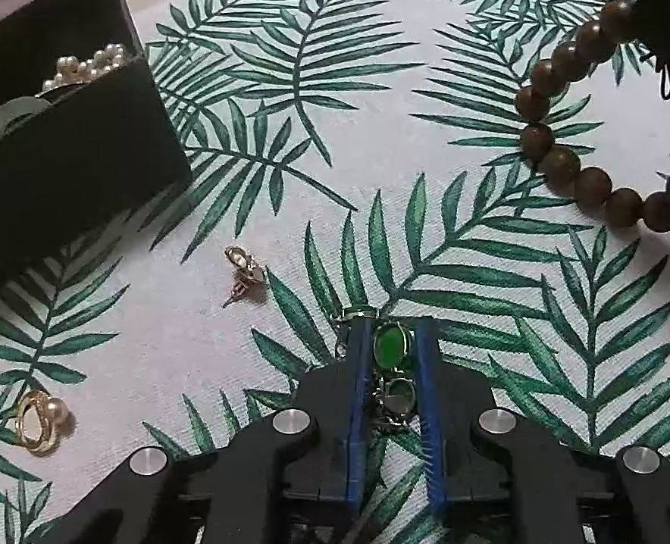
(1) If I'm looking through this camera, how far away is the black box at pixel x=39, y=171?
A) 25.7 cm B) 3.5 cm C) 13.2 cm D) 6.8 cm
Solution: C
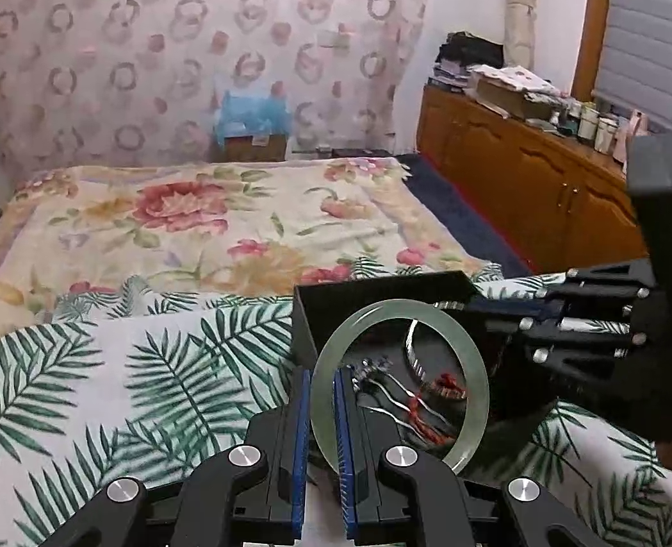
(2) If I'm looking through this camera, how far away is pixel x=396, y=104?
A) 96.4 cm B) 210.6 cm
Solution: B
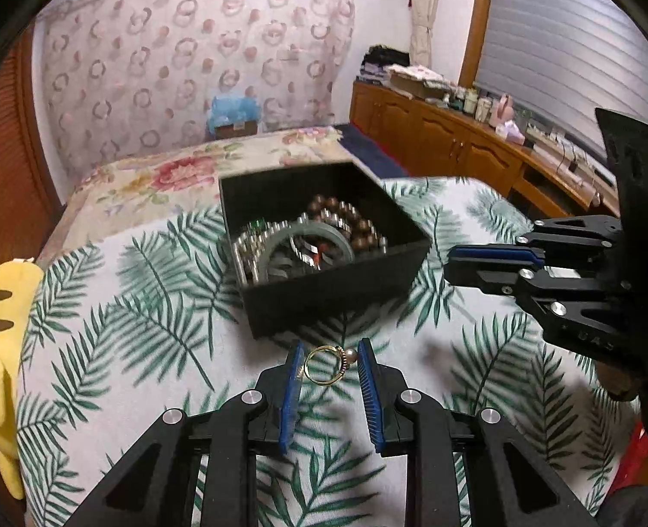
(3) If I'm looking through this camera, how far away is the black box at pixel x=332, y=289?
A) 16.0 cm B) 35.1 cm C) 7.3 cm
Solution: A
